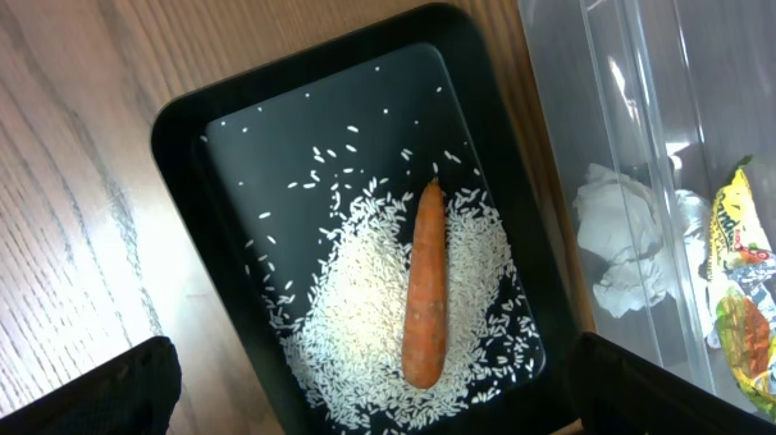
what correction lines the end effector up with the shallow black rectangular tray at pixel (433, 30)? horizontal and vertical
I need it in cm. 3.9 right and 6.0 up
how far till the fingertips are even with the shallow black rectangular tray
I need it in cm. Digits only. 20.1
Sideways adjustment for the carrot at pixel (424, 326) in cm? 3.4 right
I need the approach-axis distance from the fingertips to the carrot. I need it in cm. Digits only. 12.7
